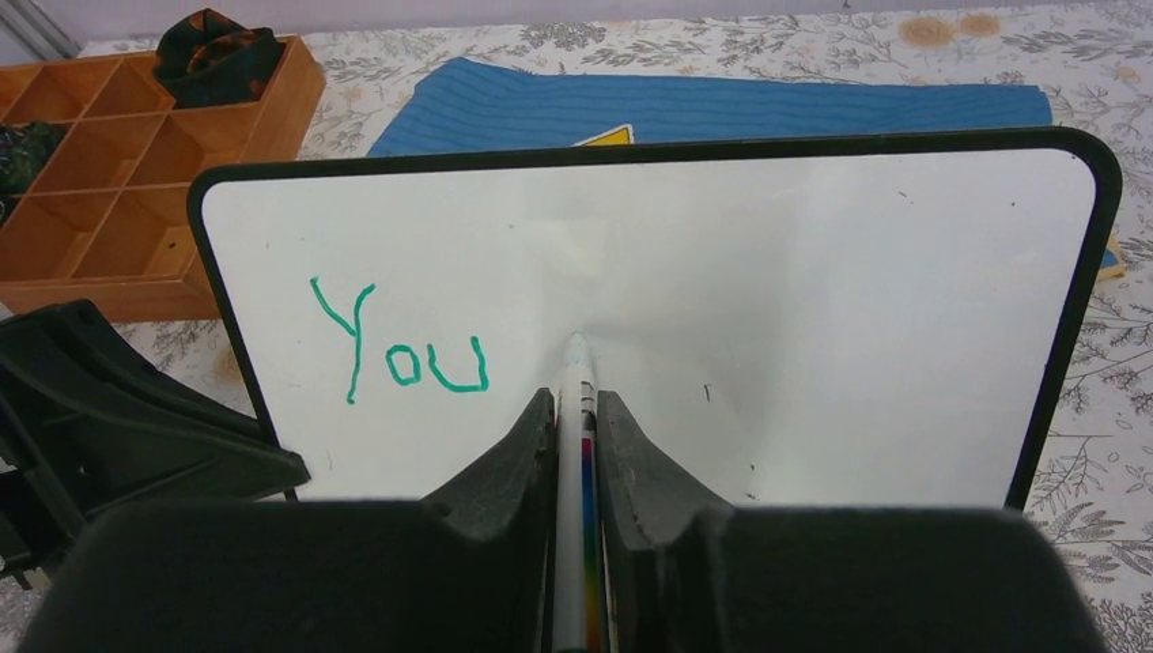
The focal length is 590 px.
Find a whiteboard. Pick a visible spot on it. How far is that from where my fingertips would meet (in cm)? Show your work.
Where the fingertips would meet: pixel (578, 405), depth: about 14.9 cm
Whiteboard: pixel (811, 295), depth: about 18.0 cm
Forward = object depth - fingertip depth = 18.0 - 14.9 = 3.1 cm
Right of the fingertips: about 7.1 cm
Down from the fingertips: about -3.0 cm
Straight-line distance = sqrt(forward^2 + right^2 + down^2) = sqrt(3.1^2 + 7.1^2 + (-3.0)^2) = 8.3 cm
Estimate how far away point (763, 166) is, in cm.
17.1
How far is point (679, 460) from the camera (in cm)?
21.2
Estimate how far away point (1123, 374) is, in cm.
31.7
